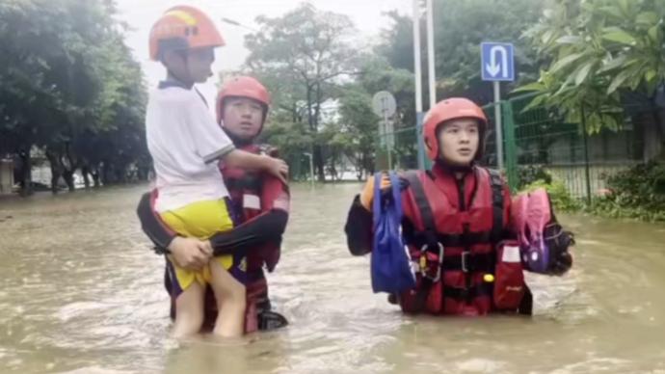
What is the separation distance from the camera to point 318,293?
16.2 ft

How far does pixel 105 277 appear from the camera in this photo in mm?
6039

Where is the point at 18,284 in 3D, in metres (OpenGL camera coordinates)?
(-2.26, -0.70, -5.74)

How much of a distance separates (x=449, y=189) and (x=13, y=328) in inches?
92.0

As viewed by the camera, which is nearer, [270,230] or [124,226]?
[270,230]

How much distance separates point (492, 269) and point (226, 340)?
132 centimetres

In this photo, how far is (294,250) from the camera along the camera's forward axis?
24.2 feet

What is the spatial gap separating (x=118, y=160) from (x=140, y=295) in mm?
52334

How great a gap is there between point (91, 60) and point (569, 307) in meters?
24.4

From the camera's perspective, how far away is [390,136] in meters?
17.0

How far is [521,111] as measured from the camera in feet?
34.0

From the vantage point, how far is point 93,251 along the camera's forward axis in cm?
805

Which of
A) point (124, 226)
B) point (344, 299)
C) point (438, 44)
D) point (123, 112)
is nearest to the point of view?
point (344, 299)

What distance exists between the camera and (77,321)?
4297 millimetres

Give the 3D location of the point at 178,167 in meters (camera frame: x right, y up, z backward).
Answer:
(-0.67, 0.09, -3.46)

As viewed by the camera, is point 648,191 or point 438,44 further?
point 438,44

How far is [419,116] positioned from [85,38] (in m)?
16.7

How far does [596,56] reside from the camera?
23.9 feet

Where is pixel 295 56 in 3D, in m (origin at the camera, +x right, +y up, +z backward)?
(-1.57, 5.51, -33.69)

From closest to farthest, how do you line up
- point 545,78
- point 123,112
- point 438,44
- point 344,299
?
point 344,299, point 545,78, point 438,44, point 123,112

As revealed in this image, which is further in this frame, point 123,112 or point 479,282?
point 123,112

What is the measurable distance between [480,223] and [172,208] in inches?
56.3

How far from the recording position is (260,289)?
383 centimetres
